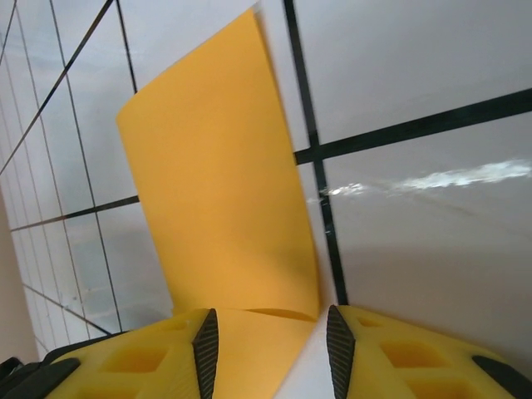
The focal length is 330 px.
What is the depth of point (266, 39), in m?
0.097
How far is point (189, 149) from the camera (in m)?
0.135
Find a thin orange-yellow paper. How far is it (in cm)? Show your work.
Location: (204, 132)
Edges: (184, 58), (253, 308)
Size in the image = sqrt((253 - 184)^2 + (308 - 58)^2) = 259 px
Real size ≈ 10.0 cm
Distance from the camera = focal length * real size / size in the image = 330 * 10.0 / 259 = 12.7 cm
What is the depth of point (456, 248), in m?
0.070
